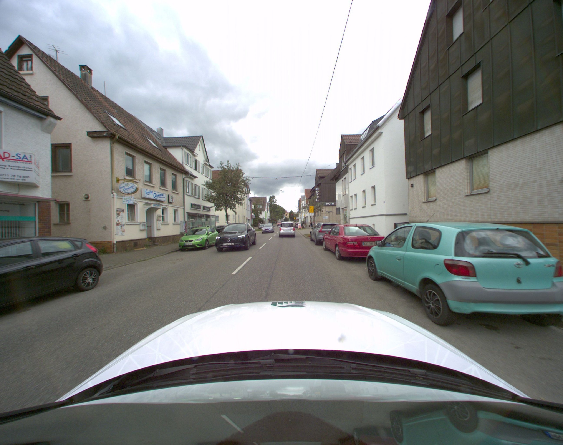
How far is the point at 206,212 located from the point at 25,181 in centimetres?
1773

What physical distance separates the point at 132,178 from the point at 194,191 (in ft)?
28.3

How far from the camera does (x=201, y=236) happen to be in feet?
43.7

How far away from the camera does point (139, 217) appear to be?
43.8 feet

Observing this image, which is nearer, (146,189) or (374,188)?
(146,189)

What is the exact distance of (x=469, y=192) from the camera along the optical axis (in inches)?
293

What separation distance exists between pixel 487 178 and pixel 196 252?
13447 mm

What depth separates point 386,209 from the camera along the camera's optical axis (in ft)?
44.8

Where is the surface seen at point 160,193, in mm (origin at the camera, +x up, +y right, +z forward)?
(2013, -9219, 15564)

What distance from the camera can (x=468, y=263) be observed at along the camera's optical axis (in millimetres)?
2839

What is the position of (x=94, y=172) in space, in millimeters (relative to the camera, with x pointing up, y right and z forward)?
(2571, -10238, 11313)

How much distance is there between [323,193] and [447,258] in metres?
36.3

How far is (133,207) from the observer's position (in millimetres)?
13201

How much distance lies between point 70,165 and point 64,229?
17.6ft

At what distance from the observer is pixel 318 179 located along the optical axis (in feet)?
136

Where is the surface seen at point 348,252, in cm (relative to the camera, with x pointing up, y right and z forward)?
(-110, 222, 747)

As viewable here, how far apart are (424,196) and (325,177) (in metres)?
29.6

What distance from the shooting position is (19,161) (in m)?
7.12

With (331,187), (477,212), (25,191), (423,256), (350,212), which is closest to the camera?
(423,256)

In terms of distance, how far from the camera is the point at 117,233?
459 inches

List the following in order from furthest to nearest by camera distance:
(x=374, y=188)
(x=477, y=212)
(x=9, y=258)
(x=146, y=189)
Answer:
(x=374, y=188)
(x=146, y=189)
(x=477, y=212)
(x=9, y=258)

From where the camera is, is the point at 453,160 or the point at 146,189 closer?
the point at 453,160

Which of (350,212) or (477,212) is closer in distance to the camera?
(477,212)
